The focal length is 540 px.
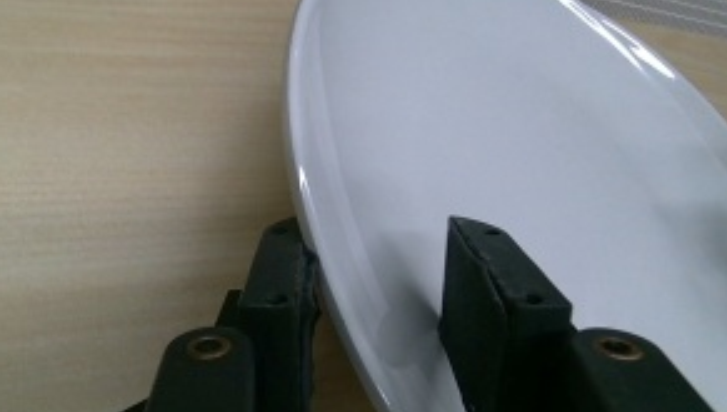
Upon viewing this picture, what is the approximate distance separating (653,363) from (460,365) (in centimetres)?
3.1

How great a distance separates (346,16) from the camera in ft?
0.482

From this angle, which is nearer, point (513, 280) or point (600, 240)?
point (513, 280)

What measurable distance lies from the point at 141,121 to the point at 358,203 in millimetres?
63

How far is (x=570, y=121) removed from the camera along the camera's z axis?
203 mm

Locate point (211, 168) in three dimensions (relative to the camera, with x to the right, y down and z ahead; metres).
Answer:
(-0.040, -0.010, 0.142)

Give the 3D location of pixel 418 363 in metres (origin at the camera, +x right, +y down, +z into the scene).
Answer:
(0.010, 0.028, 0.096)

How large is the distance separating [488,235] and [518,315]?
0.023 m

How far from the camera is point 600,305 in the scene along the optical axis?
17.3 cm

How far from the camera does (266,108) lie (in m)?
0.160

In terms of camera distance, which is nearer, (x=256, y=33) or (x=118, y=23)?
(x=118, y=23)

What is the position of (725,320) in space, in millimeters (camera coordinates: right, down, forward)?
(127, 41, 194)

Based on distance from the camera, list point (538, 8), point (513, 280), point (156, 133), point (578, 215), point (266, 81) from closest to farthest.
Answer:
point (513, 280) < point (156, 133) < point (266, 81) < point (578, 215) < point (538, 8)

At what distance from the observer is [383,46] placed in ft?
0.519

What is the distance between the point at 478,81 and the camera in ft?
0.595

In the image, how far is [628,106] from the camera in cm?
21.8

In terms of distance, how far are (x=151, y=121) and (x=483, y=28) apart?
0.114 meters

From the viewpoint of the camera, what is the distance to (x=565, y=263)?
0.566 ft

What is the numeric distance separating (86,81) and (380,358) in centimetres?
10.4

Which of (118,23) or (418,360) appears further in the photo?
(118,23)

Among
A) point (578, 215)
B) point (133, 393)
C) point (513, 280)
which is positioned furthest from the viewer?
point (578, 215)

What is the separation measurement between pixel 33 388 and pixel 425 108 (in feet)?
0.397

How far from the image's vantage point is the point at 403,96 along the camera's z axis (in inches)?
6.15
